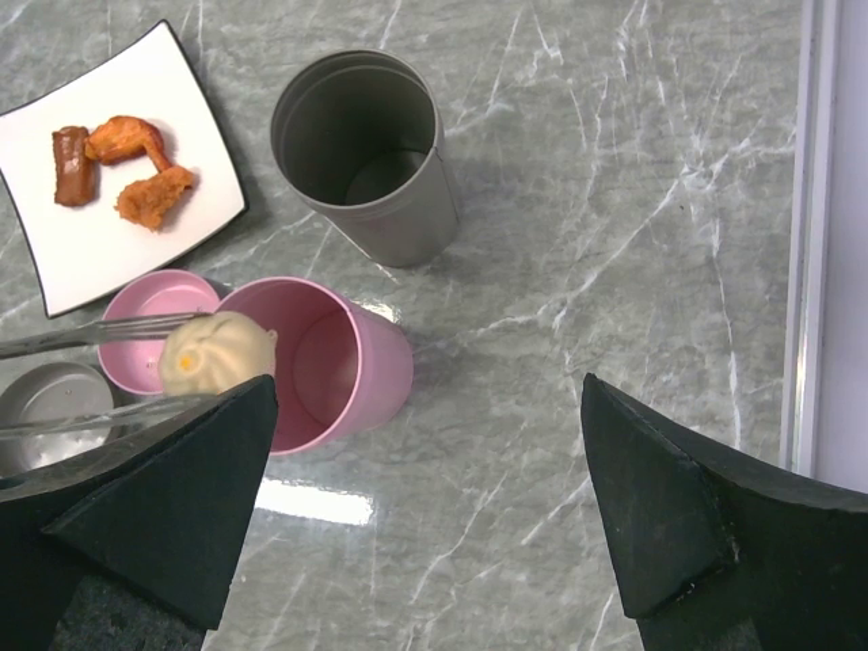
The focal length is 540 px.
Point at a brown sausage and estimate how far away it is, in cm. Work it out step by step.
Position in the image: (71, 166)
Edges: (72, 126), (76, 206)
Size in pixels = √((76 - 72)² + (206 - 126)²) = 80 px
Physical size ≈ 7.4 cm
Distance from the camera = focal length × physical size / size in pixels = 540 × 7.4 / 80 = 50.0 cm
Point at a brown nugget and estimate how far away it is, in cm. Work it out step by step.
Position in the image: (152, 197)
Edges: (132, 221), (177, 165)
Size in pixels = √((177 - 132)² + (221 - 165)²) = 72 px
Physical size ≈ 6.3 cm
Distance from the camera = focal length × physical size / size in pixels = 540 × 6.3 / 72 = 47.2 cm
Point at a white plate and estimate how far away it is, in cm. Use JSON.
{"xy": [95, 251], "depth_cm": 49.1}
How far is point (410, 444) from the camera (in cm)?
44.8
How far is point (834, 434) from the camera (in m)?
0.42
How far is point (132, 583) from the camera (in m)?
0.08
